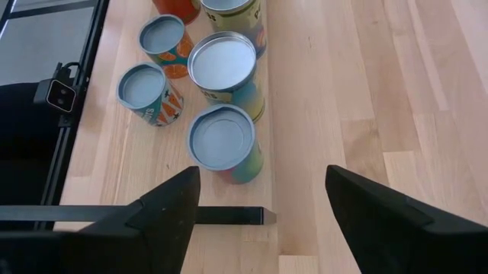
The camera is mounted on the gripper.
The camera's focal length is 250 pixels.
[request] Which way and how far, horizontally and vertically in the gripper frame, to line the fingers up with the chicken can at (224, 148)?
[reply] Left by 2.9 centimetres and down by 3.4 centimetres
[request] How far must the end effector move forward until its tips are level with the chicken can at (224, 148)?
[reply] 11.3 centimetres
